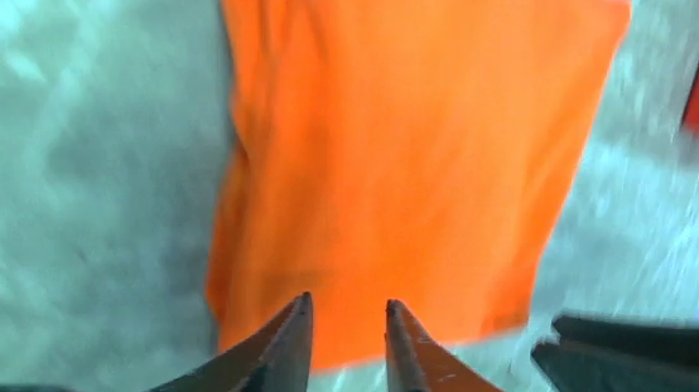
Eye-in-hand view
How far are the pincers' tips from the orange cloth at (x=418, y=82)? roughly 10.3 centimetres
